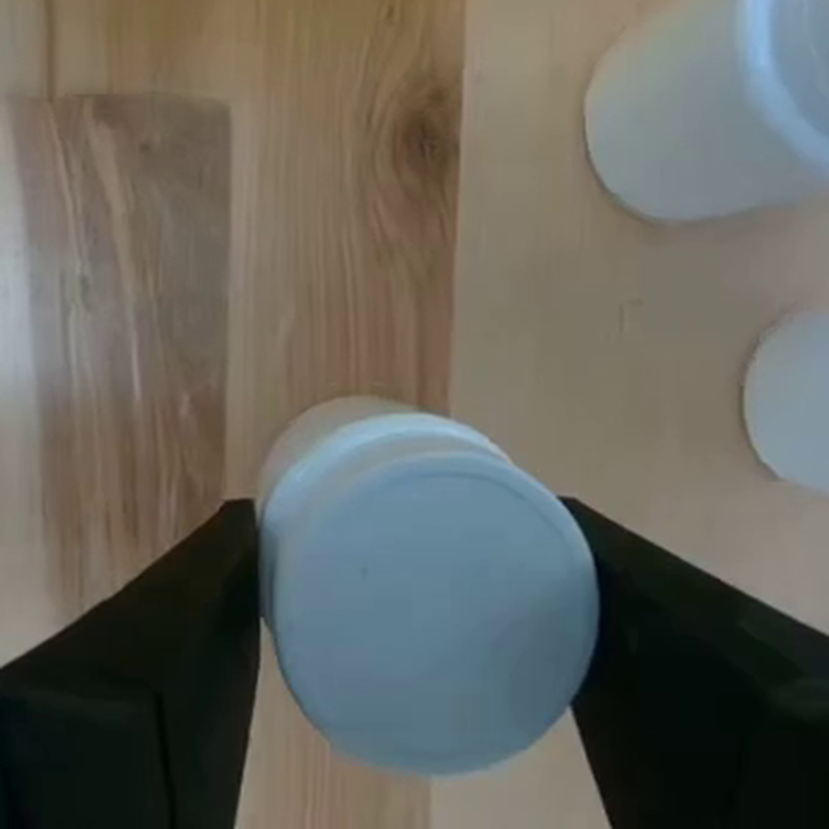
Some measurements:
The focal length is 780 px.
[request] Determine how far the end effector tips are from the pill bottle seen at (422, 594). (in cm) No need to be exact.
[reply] 3 cm.
